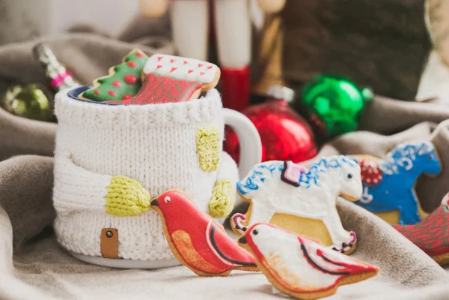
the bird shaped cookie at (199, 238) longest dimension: 0.070 metres
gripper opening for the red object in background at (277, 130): 0.067 metres
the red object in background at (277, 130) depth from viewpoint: 0.582 metres
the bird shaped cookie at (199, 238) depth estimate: 0.436 metres
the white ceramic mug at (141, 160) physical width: 0.122 metres
